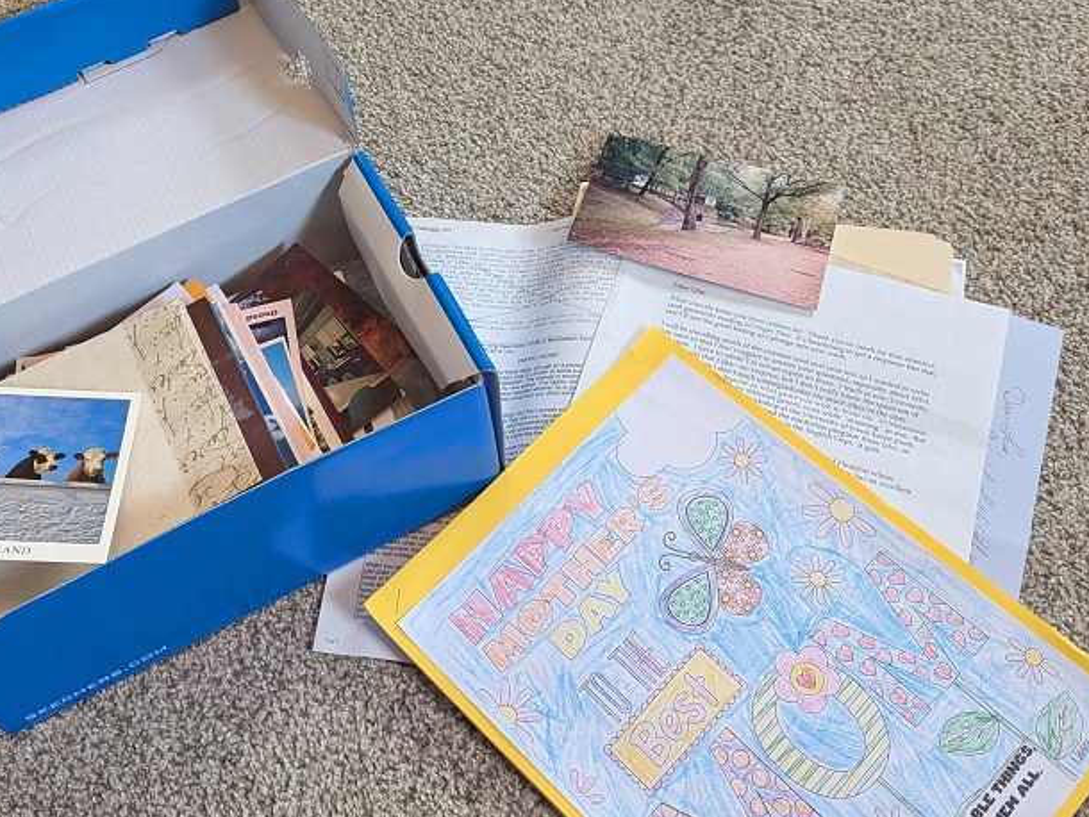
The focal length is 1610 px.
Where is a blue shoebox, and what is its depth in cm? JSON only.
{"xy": [77, 243], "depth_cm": 83.3}
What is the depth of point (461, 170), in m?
0.987
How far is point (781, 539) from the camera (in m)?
0.839
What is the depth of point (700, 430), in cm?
87.1
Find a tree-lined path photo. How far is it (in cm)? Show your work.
Location: (711, 218)
Endpoints: (590, 189), (829, 250)
Apparent size = sqrt((829 - 590)**2 + (250 - 189)**2) = 247 px
Actual size ~ 14.6 cm
Depth = focal length * actual size / apparent size = 1610 * 14.6 / 247 = 95.2 cm
